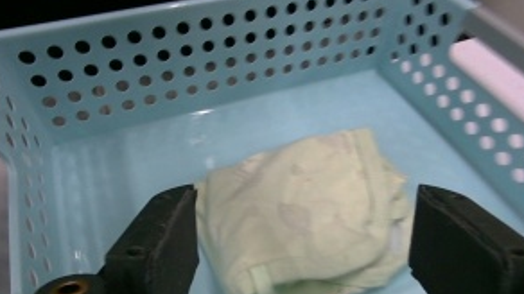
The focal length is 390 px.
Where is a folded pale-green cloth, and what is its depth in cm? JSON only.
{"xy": [304, 221], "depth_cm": 20.9}
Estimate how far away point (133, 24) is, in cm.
22.9
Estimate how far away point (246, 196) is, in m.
0.213
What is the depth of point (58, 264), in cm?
20.6
